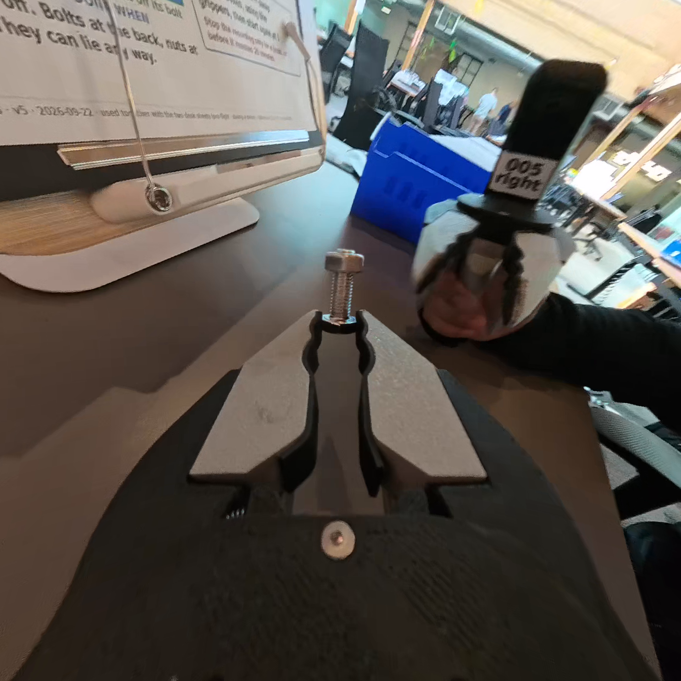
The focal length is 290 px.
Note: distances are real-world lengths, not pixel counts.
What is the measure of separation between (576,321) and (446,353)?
16.1 centimetres

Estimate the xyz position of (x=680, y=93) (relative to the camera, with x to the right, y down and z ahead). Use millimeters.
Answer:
(5732, -4161, 4812)

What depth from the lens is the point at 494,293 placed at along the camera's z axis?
9.13 inches

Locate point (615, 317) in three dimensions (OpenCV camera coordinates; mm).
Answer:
(324, -26, 336)

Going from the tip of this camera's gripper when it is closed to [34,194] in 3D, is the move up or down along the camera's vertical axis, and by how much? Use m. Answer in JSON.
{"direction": "up", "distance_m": 0.038}

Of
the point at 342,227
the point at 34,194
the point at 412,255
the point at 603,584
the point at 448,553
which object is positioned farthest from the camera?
the point at 412,255

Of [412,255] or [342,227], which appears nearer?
[342,227]

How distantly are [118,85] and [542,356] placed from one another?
1.345 ft

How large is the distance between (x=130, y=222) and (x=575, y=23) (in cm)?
794.6

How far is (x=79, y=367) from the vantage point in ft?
0.52

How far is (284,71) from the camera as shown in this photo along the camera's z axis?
23.4 cm

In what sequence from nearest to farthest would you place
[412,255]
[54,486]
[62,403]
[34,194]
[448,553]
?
[448,553] < [34,194] < [54,486] < [62,403] < [412,255]

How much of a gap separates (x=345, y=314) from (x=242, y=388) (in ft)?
0.20

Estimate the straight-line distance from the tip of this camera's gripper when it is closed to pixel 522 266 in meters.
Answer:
0.10

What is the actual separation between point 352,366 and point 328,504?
4.15 inches

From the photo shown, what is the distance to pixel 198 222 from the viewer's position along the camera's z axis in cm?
27.8

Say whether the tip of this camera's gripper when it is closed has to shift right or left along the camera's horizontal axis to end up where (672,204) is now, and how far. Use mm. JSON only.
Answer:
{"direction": "right", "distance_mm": 5802}

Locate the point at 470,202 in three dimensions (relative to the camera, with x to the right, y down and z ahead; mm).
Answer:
(99, -106, 218)

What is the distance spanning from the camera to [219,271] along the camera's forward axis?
250 millimetres

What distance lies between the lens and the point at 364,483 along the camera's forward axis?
0.17 metres

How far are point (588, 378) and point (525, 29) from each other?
7.67m

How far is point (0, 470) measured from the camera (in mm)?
120

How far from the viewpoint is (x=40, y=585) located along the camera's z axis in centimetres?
10.5

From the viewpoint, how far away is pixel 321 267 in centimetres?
31.7

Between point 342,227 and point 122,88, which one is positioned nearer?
point 122,88

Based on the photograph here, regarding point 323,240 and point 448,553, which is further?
point 323,240

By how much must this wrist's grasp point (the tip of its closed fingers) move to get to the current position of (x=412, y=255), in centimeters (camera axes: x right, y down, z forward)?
(11.0, -11.5, 28.1)
